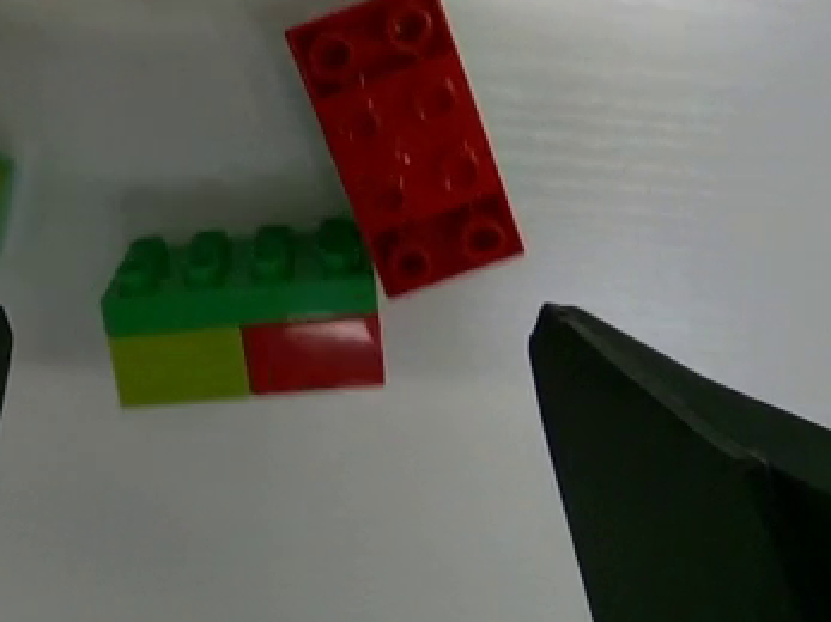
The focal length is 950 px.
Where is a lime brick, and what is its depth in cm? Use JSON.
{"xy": [197, 364], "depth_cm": 21.9}
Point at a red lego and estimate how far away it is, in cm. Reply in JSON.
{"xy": [293, 355], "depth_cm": 21.7}
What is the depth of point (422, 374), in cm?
25.2
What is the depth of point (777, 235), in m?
0.237
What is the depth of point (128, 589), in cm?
27.6
